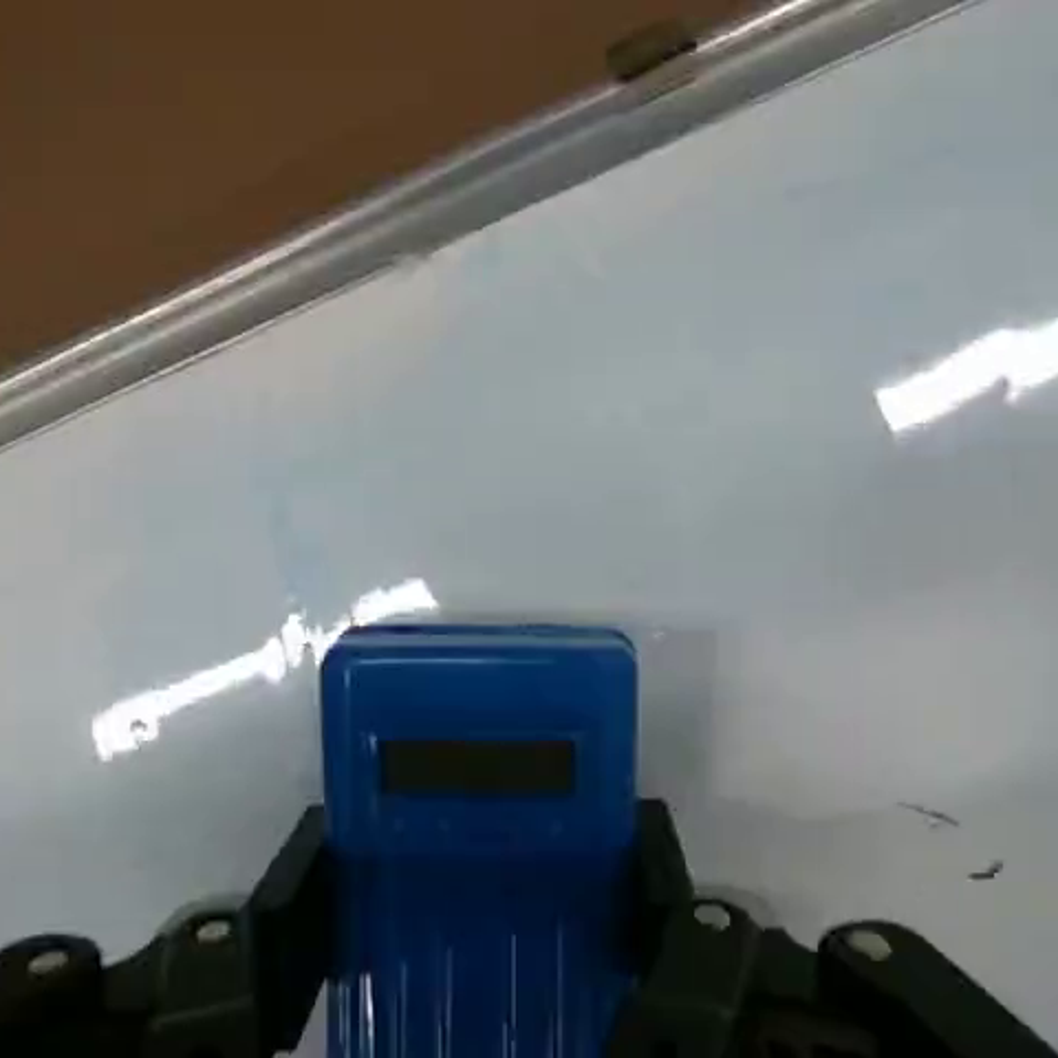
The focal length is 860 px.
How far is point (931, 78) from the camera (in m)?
0.156
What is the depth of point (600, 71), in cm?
17.0
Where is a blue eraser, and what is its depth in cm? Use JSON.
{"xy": [479, 763], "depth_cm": 13.1}
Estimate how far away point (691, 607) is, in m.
0.162
